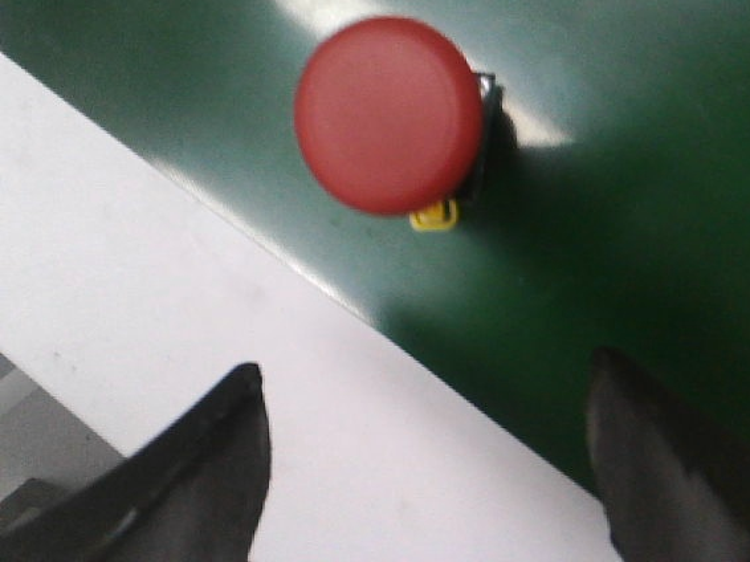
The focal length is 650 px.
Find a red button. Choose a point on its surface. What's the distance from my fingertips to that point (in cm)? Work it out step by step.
Where the fingertips would meet: pixel (436, 407), depth ≈ 11.7 cm
Red button: pixel (387, 101), depth ≈ 11.1 cm
Forward = object depth - fingertip depth = 11.1 - 11.7 = -0.6 cm
Right of the fingertips ≈ -0.9 cm
Down from the fingertips ≈ -5.4 cm
Total distance = √(forward² + right² + down²) = √((-0.6)² + (-0.9)² + (-5.4)²) = 5.5 cm
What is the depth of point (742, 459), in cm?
7.8
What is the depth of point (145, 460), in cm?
8.3
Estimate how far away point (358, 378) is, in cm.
28.8
